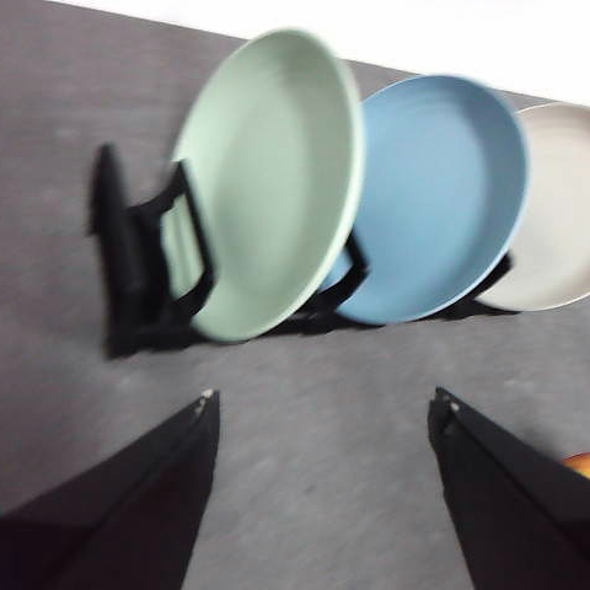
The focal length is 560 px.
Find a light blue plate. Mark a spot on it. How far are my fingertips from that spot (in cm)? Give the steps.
Where the fingertips would meet: pixel (326, 408), depth ≈ 13.3 cm
Light blue plate: pixel (446, 159), depth ≈ 44.0 cm
Ahead = object depth - fingertip depth = 44.0 - 13.3 = 30.7 cm
Right of the fingertips ≈ 9.5 cm
Down from the fingertips ≈ -13.5 cm
Straight-line distance = sqrt(ahead^2 + right^2 + down^2) = sqrt(30.7^2 + 9.5^2 + (-13.5)^2) = 34.9 cm
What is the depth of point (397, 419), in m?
0.436
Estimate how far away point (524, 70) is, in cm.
84.8
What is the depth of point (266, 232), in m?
0.379
